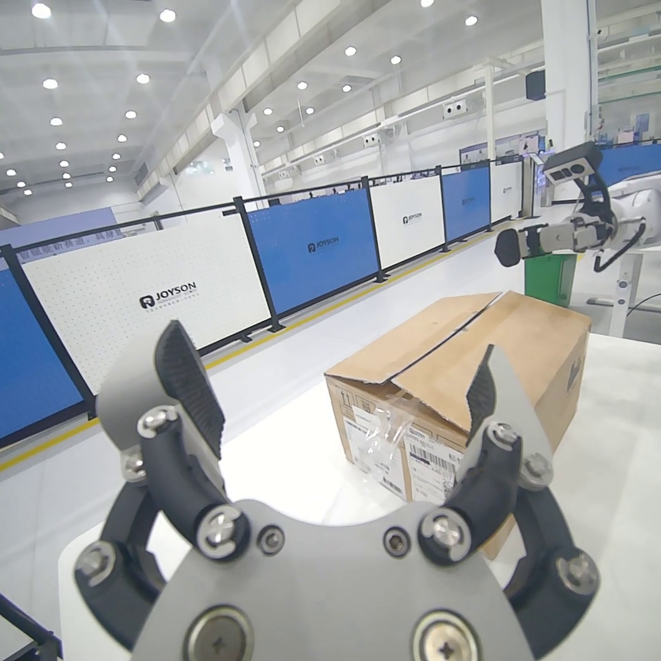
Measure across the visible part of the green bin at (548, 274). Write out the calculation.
Actual size: about 30.3 cm
Opposite edges: (525, 272), (572, 281)
Apparent size = sqrt((572 - 525)^2 + (281 - 272)^2) = 48 px
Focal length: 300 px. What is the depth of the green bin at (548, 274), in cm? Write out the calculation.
Depth = focal length * actual size / apparent size = 300 * 30.3 / 48 = 189.4 cm
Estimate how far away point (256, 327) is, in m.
2.634
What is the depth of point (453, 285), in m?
2.891
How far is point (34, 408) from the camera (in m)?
1.767
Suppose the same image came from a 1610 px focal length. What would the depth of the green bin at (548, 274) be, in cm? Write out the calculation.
Depth = focal length * actual size / apparent size = 1610 * 30.3 / 48 = 1016.3 cm
